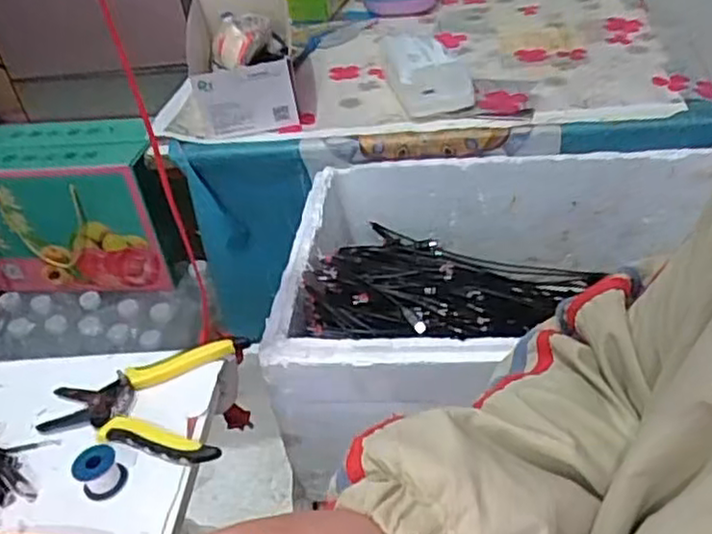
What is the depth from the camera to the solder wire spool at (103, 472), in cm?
50.3
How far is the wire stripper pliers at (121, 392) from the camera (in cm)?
56.0
